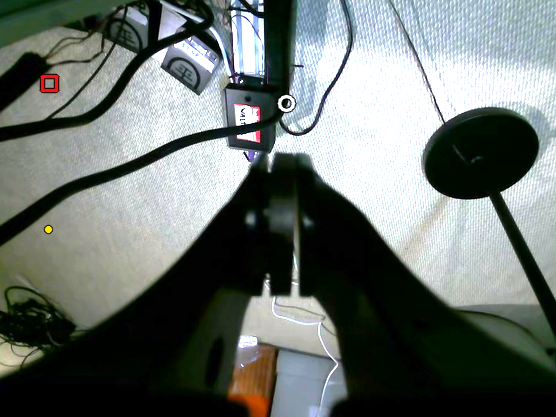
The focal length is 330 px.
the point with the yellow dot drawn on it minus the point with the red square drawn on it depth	39.3 cm.
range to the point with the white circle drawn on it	60.1 cm.
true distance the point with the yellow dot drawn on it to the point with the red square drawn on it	59.2 cm.
